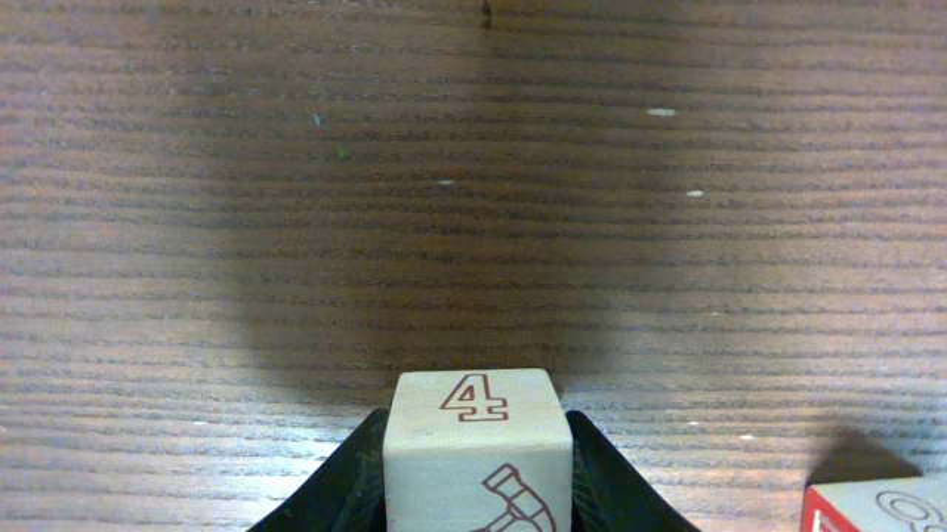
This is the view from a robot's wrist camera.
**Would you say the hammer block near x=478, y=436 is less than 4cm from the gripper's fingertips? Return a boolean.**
true

